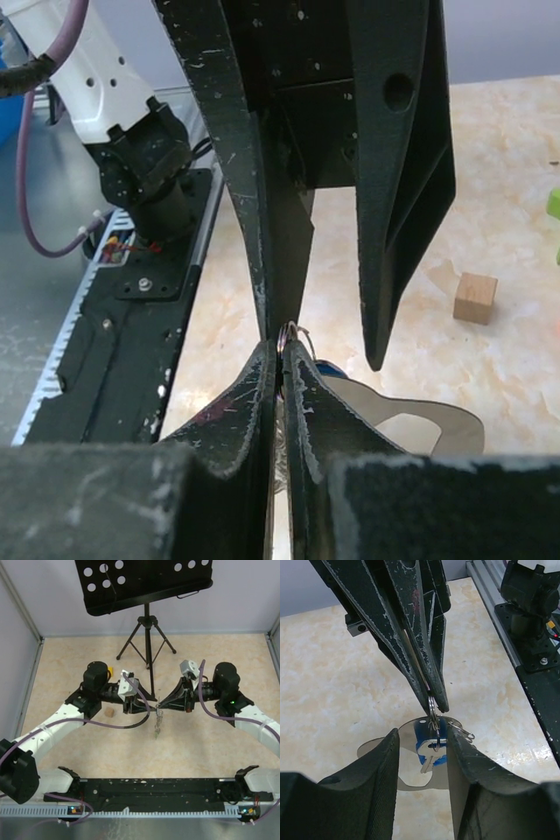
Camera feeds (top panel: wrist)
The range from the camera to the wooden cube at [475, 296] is 41.9 centimeters.
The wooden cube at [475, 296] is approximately 3.1 centimeters in width.
